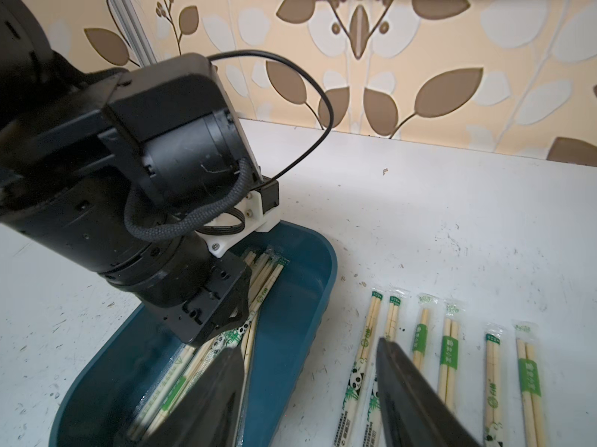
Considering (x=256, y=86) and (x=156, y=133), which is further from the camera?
(x=256, y=86)

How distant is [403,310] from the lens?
27.8cm

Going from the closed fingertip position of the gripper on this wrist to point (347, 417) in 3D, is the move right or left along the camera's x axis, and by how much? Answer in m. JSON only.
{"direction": "right", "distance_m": 0.040}

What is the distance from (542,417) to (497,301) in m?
0.098

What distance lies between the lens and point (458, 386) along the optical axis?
22.7cm

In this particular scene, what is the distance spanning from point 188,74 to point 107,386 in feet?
0.869

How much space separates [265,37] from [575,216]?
60.6 cm

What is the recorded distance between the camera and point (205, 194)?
12.5 centimetres

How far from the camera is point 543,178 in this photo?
0.390 metres

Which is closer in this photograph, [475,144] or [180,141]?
[180,141]

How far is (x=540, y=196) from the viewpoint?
0.365 m

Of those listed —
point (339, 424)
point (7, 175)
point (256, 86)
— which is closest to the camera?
point (7, 175)

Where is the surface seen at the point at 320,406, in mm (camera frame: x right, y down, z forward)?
(20, 156, 231)

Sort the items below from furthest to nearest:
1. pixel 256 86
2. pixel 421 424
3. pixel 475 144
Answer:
pixel 256 86 > pixel 475 144 > pixel 421 424

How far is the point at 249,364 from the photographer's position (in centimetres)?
25.8

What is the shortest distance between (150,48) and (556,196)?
3.062ft

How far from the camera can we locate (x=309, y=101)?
0.570m

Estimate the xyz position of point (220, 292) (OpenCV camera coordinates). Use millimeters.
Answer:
(-58, 48, 190)

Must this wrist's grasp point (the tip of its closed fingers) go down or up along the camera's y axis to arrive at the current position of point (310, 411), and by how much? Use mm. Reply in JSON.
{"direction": "down", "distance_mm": 110}

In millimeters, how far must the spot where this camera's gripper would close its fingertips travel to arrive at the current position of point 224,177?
85

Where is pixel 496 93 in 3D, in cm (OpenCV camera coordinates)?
(33.7, -20.7, 41.4)

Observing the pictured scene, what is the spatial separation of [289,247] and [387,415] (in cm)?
23.6

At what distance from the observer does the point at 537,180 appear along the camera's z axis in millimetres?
388

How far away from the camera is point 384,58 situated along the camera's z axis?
1.489 feet

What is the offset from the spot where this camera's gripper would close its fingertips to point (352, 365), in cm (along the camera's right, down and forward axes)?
(5.0, 8.3, 15.3)

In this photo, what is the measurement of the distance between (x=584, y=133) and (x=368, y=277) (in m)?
0.434
